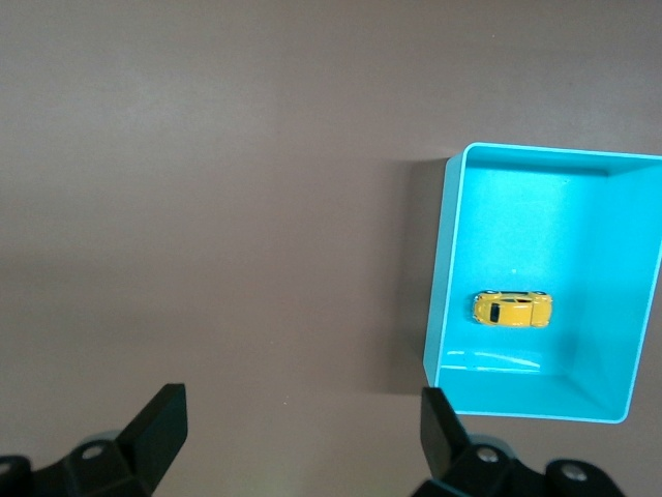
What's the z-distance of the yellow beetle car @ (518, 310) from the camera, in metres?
0.535
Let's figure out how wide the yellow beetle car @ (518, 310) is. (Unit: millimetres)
46
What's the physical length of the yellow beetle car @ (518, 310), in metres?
0.104
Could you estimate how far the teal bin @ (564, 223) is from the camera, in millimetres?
547
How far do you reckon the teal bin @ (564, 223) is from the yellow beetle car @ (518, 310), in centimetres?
13.7
